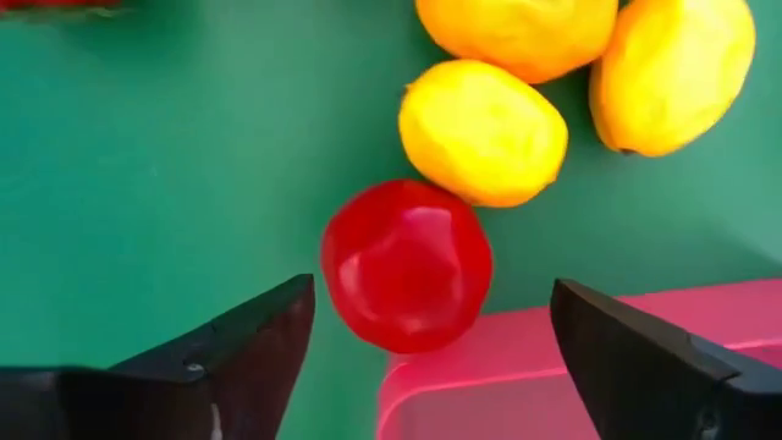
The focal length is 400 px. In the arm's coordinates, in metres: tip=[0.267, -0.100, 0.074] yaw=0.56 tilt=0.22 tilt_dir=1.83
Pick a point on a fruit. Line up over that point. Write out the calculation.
Fruit: pixel (406, 252)
Where the gripper would land: (420, 271)
Offset right in the picture ~ -0.004 m
Offset up in the picture ~ 0.006 m
Picture right, in the arm's axes = (cos(yaw), sin(yaw)) = (cos(0.56), sin(0.56)) = (0.847, 0.531)
Picture up, in the arm's axes = (-sin(yaw), cos(yaw)) = (-0.531, 0.847)
Move = offset right * picture right + offset up * picture up = -0.004 * (0.847, 0.531) + 0.006 * (-0.531, 0.847) = (-0.007, 0.003) m
Target = tip + move = (0.267, -0.100) + (-0.007, 0.003) = (0.260, -0.097) m
Distance to move = sqrt((-0.007)**2 + 0.003**2) = 0.008 m
Lined up already (within 0.02 m)? 0.008 < 0.02, so yes
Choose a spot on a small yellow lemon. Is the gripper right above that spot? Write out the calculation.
Small yellow lemon: pixel (482, 126)
Where the gripper would land: (420, 271)
Offset right in the picture ~ 0.024 m
Offset up in the picture ~ 0.050 m
Picture right, in the arm's axes = (cos(yaw), sin(yaw)) = (cos(0.56), sin(0.56)) = (0.847, 0.531)
Picture up, in the arm's axes = (-sin(yaw), cos(yaw)) = (-0.531, 0.847)
Move = offset right * picture right + offset up * picture up = 0.024 * (0.847, 0.531) + 0.050 * (-0.531, 0.847) = (-0.006, 0.055) m
Target = tip + move = (0.267, -0.100) + (-0.006, 0.055) = (0.261, -0.045) m
Distance to move = sqrt((-0.006)**2 + 0.055**2) = 0.055 m
Lined up (within 0.02 m)? 0.055 >= 0.02, so no
